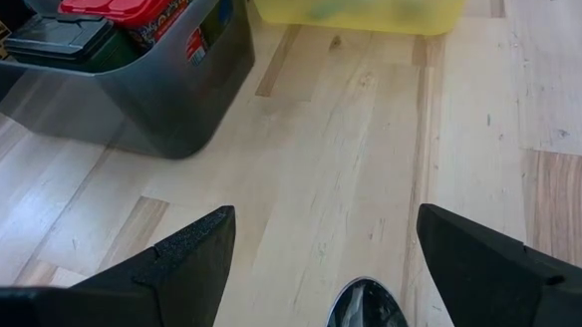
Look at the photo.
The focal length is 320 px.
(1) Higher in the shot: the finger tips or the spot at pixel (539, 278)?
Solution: In the shot, the finger tips appear higher than the spot at pixel (539, 278).
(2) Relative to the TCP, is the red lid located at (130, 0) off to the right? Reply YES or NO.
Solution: NO.
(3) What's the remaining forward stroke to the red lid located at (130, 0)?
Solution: Around 3.8 in forward.
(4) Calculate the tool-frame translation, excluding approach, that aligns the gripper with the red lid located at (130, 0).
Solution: Shift 4.0 in left and 3.1 in up.
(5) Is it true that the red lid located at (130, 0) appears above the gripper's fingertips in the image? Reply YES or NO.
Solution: YES.
